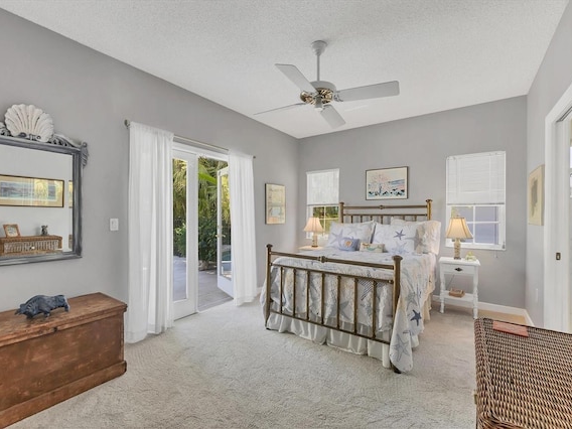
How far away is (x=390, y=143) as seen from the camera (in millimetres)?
4671

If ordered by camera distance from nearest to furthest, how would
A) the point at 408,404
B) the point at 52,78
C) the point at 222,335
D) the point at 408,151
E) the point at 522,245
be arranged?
the point at 408,404 → the point at 52,78 → the point at 222,335 → the point at 522,245 → the point at 408,151

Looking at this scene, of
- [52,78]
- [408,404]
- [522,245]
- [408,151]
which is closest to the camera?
[408,404]

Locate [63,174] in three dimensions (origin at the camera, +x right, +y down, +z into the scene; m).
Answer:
(-1.94, -0.35, 2.53)

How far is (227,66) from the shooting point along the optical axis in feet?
9.78

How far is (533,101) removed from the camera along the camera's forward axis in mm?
3274

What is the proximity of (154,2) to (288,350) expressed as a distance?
3.07 metres

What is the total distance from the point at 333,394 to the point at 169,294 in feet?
6.88

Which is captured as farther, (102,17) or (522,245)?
(522,245)

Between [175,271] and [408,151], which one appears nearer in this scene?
[175,271]

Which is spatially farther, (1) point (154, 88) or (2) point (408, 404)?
(1) point (154, 88)

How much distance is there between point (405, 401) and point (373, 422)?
0.35m

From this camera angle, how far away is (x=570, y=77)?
202cm

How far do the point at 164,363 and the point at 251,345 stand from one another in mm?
791

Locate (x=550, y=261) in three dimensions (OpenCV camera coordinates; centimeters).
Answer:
(238, 42, 257)

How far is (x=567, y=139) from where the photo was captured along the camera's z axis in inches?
95.0

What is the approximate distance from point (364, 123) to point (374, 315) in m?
3.32

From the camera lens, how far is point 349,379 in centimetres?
228

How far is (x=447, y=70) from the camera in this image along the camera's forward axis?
302 centimetres

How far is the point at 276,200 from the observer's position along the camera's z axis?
5072 mm

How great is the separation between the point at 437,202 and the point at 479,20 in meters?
2.54

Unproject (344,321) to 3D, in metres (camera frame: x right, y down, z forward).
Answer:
(0.56, 1.02, 2.74)

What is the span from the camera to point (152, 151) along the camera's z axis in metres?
3.15
